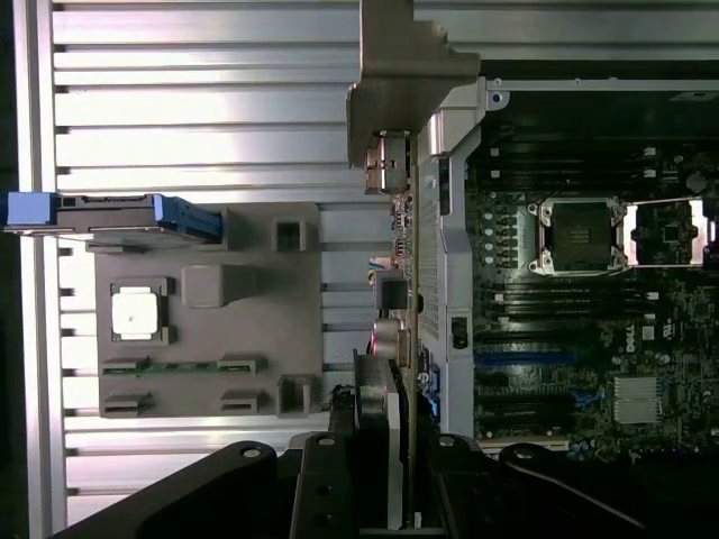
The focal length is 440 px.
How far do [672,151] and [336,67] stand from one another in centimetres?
33.8

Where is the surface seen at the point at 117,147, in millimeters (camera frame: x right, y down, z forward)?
(-239, -126, 435)

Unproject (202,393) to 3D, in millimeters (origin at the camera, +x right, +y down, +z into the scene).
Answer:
(-151, 116, 428)

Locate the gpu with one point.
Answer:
(409, 258)

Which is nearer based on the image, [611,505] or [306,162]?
[611,505]

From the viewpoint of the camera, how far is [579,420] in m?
0.427

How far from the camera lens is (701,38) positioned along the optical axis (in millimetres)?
437

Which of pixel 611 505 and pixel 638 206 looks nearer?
pixel 611 505

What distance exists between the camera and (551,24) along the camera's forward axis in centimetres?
43.6

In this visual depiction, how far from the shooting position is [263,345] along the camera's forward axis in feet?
1.416

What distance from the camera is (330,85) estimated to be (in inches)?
17.13

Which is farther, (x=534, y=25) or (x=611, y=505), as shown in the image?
(x=534, y=25)

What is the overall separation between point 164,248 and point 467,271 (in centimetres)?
29.6

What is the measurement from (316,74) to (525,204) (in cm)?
24.1

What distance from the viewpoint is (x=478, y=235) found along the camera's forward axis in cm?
42.3

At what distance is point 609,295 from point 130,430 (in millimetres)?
490

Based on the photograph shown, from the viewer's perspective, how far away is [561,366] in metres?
0.426

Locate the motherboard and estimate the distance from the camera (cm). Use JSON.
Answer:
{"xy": [584, 292], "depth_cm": 42.5}

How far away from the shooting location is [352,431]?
0.394 ft
